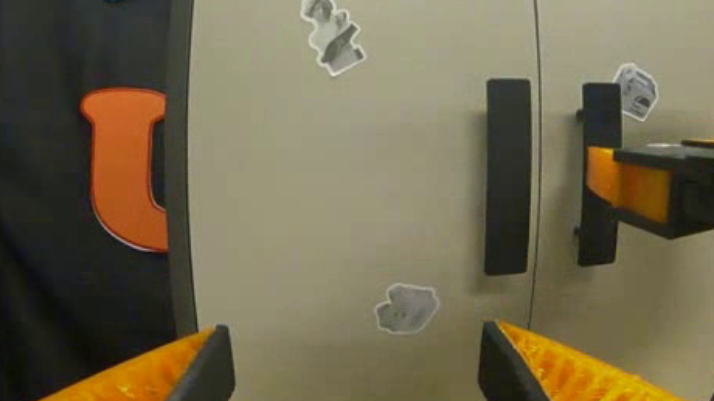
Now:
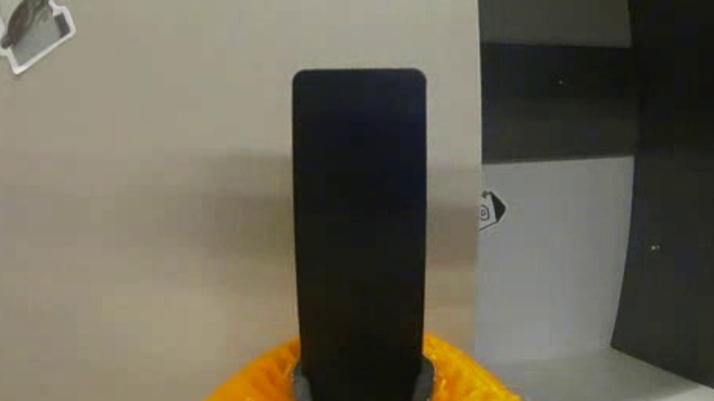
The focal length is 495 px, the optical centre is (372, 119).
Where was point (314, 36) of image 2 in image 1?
[480, 63]
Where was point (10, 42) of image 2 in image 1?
[326, 60]
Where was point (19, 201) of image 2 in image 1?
[334, 136]
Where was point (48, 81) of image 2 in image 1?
[353, 81]
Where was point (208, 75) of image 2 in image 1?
[437, 78]
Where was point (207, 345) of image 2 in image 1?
[429, 202]
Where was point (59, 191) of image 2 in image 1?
[360, 130]
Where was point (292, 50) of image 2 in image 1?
[472, 68]
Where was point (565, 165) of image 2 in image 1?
hidden
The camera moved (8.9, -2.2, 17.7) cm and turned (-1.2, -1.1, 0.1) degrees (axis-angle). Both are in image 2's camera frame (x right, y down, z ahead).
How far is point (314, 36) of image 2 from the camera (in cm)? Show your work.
Same point in image 1: (480, 63)
Lens distortion: too large to triangulate
Depth by eye ≈ 12.6 cm
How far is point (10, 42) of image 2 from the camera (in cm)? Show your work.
Same point in image 1: (326, 60)
Lens distortion: too large to triangulate
Depth by eye ≈ 12.0 cm
